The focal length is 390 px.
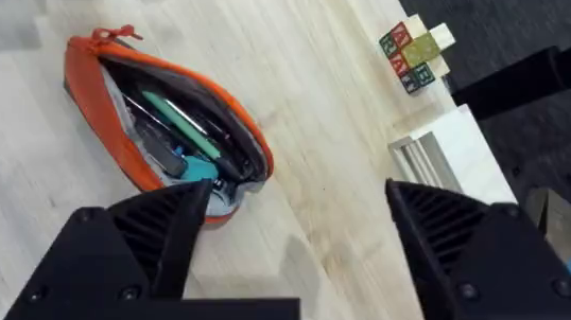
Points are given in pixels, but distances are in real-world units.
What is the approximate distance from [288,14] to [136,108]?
0.805ft

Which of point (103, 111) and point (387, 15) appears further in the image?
point (387, 15)

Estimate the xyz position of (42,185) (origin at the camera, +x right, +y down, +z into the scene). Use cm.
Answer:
(-23.6, 2.5, 38.5)

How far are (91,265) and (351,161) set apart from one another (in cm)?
41.5

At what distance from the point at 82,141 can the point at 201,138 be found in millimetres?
123

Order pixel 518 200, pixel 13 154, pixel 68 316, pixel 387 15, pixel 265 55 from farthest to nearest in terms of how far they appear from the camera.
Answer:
pixel 518 200 > pixel 387 15 > pixel 265 55 > pixel 13 154 > pixel 68 316

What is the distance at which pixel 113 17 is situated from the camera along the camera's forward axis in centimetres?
43.7

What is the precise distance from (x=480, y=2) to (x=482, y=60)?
1.142 feet

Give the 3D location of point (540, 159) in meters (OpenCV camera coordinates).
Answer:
(1.292, -0.003, 1.930)

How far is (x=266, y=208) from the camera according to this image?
0.457 m

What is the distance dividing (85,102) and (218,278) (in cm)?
22.2

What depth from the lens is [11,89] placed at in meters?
0.391

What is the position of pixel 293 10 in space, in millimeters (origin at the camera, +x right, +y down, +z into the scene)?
(11, -203, 520)

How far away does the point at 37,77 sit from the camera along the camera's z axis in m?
0.401

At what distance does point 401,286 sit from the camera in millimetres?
498

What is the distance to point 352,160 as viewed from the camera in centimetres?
50.8

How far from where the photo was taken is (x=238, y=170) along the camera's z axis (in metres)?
0.403

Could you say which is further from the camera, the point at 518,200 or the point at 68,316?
the point at 518,200

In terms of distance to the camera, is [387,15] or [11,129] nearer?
[11,129]

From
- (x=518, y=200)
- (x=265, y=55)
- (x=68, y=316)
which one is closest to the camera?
(x=68, y=316)

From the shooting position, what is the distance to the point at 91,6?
0.432m

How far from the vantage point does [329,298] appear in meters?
0.462

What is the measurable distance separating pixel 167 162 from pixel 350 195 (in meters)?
0.231
